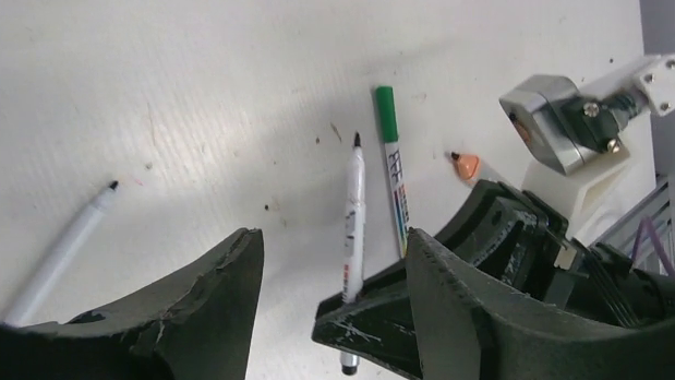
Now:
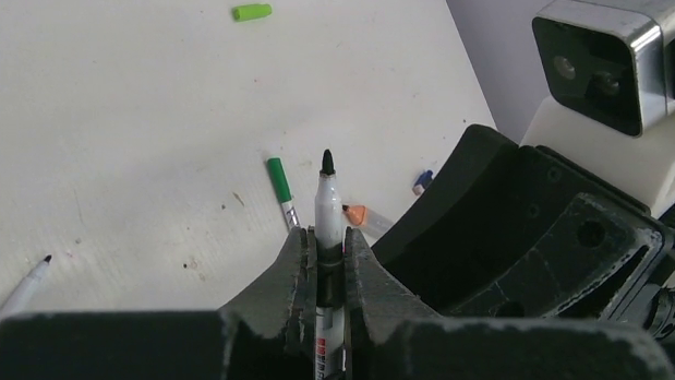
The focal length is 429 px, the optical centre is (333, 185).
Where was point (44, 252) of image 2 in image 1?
[109, 177]
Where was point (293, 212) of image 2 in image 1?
[398, 156]
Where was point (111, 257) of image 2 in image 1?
[185, 189]
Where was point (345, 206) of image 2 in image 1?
[455, 156]
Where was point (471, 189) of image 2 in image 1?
moved
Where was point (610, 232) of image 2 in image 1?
moved
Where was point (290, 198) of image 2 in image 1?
[397, 138]
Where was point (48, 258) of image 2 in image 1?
[114, 184]
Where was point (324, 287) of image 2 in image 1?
moved
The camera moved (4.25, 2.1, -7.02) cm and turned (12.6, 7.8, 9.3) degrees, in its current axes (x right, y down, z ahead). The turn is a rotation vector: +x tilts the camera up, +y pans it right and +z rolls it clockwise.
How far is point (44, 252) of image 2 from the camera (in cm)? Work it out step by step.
Same point in image 1: (109, 177)
Lens distortion: small
With the camera's turn undone = (109, 177) rotated by (-12.6, -7.8, -9.3) degrees = (30, 322)
Shift in y = 322 - 252 = 70 px
Pixels from centre = 322 - 185 = 137 px
Depth = (focal length * move down - pixels from centre * move ahead) / shift = (429 * 2.1 - 137 * (-7.02)) / 70 = (900.9 - (-961.74)) / 70 = 1862.64 / 70 = 26.6 cm
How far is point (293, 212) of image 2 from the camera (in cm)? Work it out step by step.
Same point in image 1: (398, 156)
Lens distortion: small
With the camera's turn undone = (398, 156) rotated by (-12.6, -7.8, -9.3) degrees = (342, 245)
Shift in x = 342 - 293 = 49 px
Pixels from centre = 342 - 333 = 9 px
Depth = (focal length * move right - pixels from centre * move ahead) / shift = (429 * 4.25 - 9 * (-7.02)) / 49 = (1823.25 - (-63.18)) / 49 = 1886.43 / 49 = 38.5 cm
